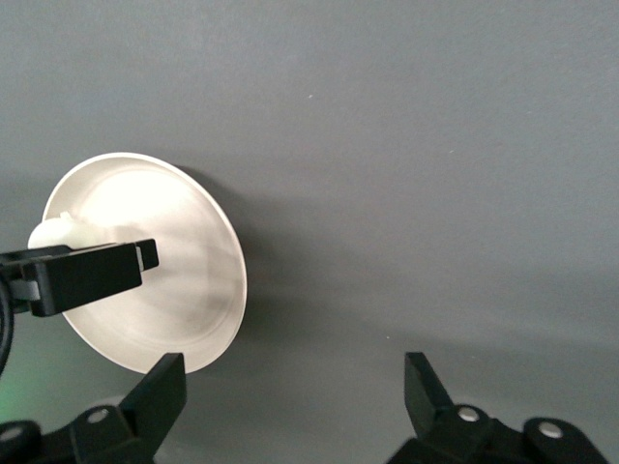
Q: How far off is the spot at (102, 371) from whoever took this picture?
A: 39.0cm
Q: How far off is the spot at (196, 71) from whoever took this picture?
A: 29.1cm
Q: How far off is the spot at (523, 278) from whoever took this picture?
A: 27.5cm
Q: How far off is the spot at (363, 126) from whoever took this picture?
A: 27.4cm
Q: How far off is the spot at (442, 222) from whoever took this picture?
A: 27.8cm
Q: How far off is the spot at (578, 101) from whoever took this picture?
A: 24.1cm
